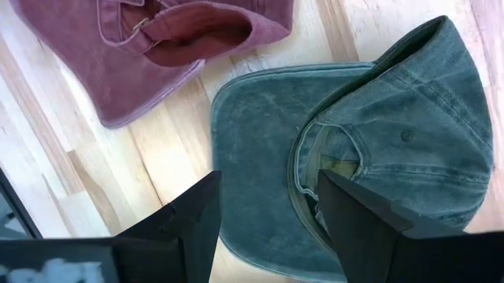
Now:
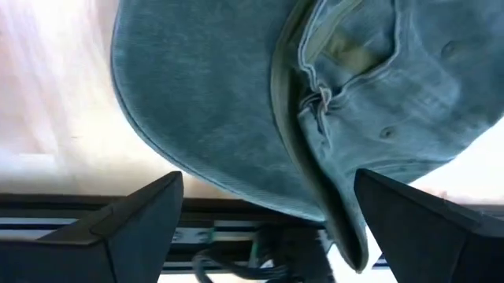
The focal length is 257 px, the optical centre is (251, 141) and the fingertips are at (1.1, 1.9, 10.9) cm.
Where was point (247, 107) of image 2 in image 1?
[284, 222]
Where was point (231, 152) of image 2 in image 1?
[282, 251]
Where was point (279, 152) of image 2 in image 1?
[312, 243]
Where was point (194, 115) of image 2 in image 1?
[256, 236]
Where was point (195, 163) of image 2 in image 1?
[263, 263]
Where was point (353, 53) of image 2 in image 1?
[338, 166]
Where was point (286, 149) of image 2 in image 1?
[316, 240]
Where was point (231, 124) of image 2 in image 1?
[277, 235]
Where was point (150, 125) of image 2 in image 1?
[236, 248]
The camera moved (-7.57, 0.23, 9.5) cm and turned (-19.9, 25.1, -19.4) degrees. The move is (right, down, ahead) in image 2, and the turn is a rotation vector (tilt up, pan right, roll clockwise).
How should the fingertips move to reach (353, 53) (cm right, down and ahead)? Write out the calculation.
Same point in image 1: (338, 166)
Lens distortion: small
Without the rotation = (338, 166) rotated by (19.9, -25.1, 19.4) degrees = (226, 84)
Parallax in x = 226 − 353 = -127 px
Pixels from centre = 226 − 251 = -25 px
Depth = (focal length × move right − pixels from centre × move ahead) / parallax = (257 × (-7.57) − (-25) × 9.5) / (-127) = (-1945.49 − (-237.5)) / (-127) = -1707.99 / (-127) = 13.4 cm
Right of the camera = (x − centre x) × depth / focal length = (353 − 251) × 13.4 / 257 = 5.3 cm
Down from the camera = (y − centre y) × depth / focal length = (53 − 141) × 13.4 / 257 = -4.6 cm
Offset = (right, down, depth) − fingertips = (5.3, -4.6, 13.4) − (1.1, 1.9, 10.9) = (4.2, -6.5, 2.5) cm
Would closing now pinch that exact spot? no
